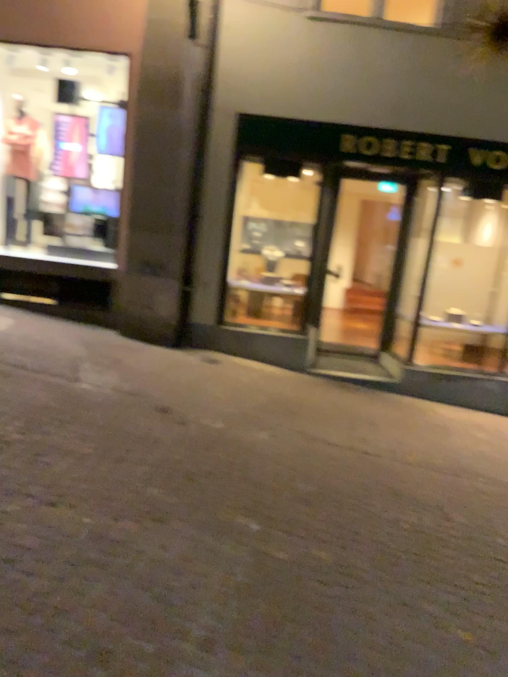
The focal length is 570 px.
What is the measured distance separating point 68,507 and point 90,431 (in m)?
1.09

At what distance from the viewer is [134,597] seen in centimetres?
212

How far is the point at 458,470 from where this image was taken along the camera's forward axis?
15.2ft

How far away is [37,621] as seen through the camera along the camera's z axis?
1869 mm

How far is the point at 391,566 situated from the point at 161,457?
4.93ft

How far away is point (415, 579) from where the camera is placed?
281cm

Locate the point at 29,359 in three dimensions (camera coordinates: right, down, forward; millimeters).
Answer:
(-1935, 247, 4918)

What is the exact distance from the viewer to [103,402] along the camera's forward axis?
4.39m

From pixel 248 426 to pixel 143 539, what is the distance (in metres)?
2.21

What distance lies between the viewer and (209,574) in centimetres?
240

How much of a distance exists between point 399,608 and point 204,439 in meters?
1.94

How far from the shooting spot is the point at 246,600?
89.6 inches

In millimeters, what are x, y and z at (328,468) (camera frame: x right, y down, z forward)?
(537, 981, 4074)

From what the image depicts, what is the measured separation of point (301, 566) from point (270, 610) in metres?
0.44

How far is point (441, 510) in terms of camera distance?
12.4 feet

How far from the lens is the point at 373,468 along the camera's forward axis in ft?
14.0

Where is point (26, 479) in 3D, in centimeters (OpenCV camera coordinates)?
(-114, 74, 286)
